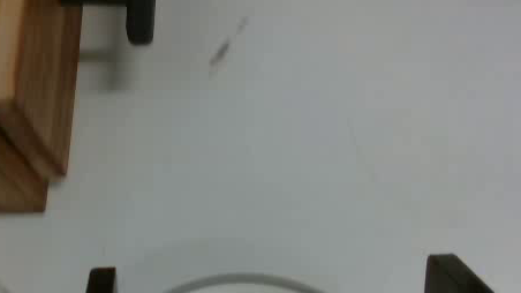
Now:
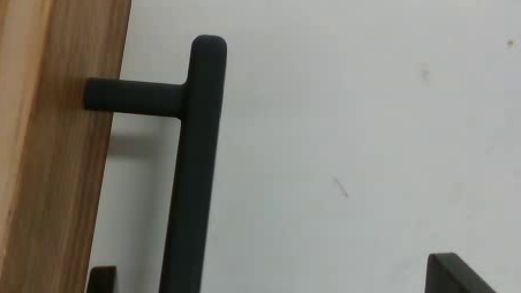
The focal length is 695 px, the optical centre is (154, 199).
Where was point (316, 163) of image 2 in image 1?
out of view
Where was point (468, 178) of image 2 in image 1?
out of view
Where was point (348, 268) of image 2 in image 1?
out of view
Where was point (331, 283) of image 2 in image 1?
out of view
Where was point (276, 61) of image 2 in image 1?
out of view
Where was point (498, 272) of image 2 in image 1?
out of view
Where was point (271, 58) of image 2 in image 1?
out of view
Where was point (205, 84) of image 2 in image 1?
out of view
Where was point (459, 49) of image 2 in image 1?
out of view
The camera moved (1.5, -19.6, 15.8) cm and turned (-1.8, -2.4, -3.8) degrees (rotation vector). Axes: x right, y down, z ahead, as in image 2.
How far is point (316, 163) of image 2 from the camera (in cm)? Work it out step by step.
Match in image 1: out of view, so can't triangulate
Depth by eye ≈ 31.0 cm
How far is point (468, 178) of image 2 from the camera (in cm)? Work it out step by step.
Match in image 1: out of view, so can't triangulate
Depth by eye ≈ 29.9 cm
